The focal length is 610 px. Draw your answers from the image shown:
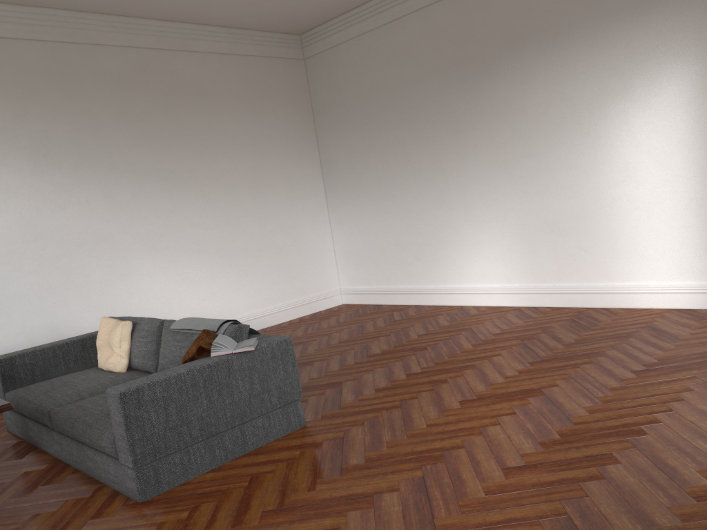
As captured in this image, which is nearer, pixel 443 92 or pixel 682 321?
pixel 682 321

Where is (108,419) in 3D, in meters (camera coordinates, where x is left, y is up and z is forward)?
(1.52, -0.88, 3.81)

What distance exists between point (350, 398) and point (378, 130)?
14.9 ft

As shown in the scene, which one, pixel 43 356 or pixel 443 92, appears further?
pixel 443 92

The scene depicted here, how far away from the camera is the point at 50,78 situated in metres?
6.50

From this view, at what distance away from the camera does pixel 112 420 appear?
3.48 meters

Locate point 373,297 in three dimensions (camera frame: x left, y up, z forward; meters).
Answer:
(-0.29, -0.27, 8.83)

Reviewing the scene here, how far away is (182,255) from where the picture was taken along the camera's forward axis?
24.7 ft

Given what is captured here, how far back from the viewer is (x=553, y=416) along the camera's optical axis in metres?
3.76

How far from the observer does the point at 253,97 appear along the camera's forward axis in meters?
8.29

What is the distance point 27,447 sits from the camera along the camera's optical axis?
473 centimetres

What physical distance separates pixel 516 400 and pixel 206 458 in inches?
80.8

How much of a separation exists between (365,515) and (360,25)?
22.2ft

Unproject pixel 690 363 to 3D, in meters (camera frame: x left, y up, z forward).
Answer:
(-2.38, -0.60, 4.34)

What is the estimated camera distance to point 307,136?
894cm

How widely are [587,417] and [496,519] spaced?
125cm

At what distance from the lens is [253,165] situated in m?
8.28

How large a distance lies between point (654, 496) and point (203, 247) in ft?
20.1

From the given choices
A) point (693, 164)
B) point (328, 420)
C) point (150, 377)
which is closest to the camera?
point (150, 377)

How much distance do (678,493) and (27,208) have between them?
6.23 m

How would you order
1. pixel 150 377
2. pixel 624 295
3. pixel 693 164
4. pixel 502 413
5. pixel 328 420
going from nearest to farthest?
pixel 150 377 < pixel 502 413 < pixel 328 420 < pixel 693 164 < pixel 624 295

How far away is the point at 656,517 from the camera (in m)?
2.53

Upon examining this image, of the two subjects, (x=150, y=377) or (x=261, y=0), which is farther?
(x=261, y=0)
